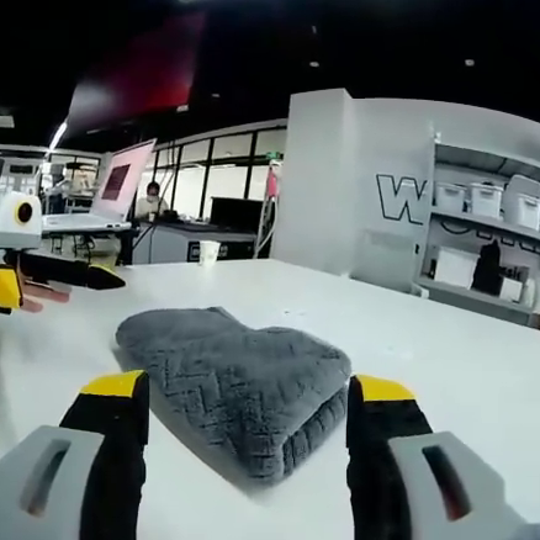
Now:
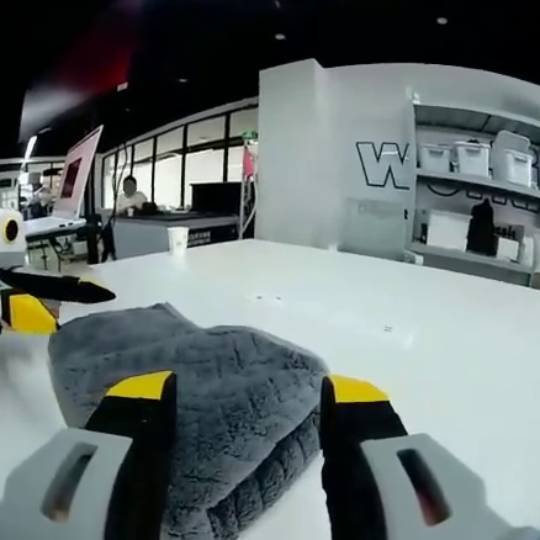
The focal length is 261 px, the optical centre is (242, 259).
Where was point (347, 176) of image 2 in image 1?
[364, 207]
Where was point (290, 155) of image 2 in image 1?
[312, 181]
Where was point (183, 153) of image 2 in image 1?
[206, 165]
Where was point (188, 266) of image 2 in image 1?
[217, 278]
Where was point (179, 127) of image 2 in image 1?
[206, 139]
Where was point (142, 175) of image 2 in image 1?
[164, 182]
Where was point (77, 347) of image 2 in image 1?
[159, 334]
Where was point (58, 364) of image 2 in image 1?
[138, 347]
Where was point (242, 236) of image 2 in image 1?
[257, 254]
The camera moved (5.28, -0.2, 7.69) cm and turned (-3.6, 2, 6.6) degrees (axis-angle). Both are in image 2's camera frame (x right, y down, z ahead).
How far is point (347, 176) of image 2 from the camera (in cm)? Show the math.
Same point in image 1: (364, 207)
Lens distortion: too large to triangulate
Depth by eye ~ 241.1 cm
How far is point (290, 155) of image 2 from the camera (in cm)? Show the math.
Same point in image 1: (312, 181)
Lens distortion: too large to triangulate
Depth by eye ~ 249.1 cm
